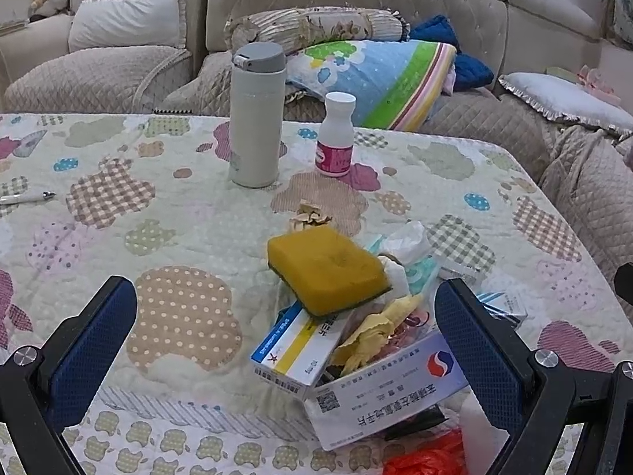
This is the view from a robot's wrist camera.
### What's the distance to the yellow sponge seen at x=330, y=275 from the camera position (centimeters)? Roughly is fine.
25 centimeters

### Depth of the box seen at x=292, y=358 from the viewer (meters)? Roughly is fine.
0.21 meters

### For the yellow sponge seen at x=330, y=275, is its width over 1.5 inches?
yes

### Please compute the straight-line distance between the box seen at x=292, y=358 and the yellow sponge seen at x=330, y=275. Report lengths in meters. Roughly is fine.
0.07 meters

